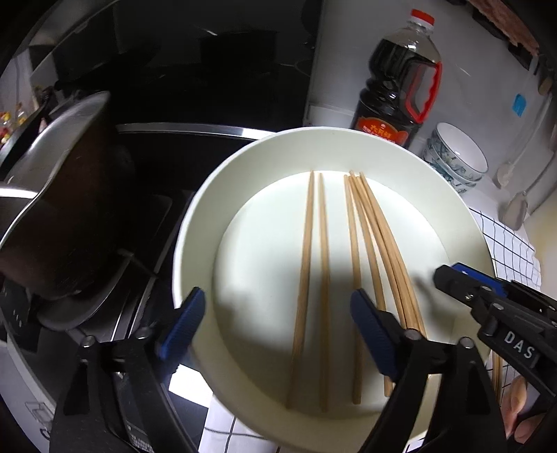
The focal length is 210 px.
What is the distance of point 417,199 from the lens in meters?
0.225

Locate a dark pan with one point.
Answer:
(59, 215)

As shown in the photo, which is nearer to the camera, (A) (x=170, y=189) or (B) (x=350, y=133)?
(B) (x=350, y=133)

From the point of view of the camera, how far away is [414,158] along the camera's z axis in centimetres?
20.1

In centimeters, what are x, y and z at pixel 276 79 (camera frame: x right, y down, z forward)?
(-0.3, -20.6, 23.4)

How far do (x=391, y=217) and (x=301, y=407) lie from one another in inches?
8.39

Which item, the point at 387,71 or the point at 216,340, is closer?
the point at 216,340

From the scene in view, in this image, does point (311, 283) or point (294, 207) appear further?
point (294, 207)

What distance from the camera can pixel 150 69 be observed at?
0.227 m

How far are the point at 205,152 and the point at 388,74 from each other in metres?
0.277

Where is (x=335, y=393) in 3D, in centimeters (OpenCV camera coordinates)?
(4.4, 12.5, 12.9)

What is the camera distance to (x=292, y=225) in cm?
20.4

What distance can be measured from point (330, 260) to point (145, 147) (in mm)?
352

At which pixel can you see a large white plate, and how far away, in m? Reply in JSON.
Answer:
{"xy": [410, 167], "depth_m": 0.210}

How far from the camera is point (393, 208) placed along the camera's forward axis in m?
0.228

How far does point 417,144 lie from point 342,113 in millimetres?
152

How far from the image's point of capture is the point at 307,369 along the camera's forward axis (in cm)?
13.9

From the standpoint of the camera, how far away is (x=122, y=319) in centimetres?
15.7

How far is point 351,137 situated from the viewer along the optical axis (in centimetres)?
21.1
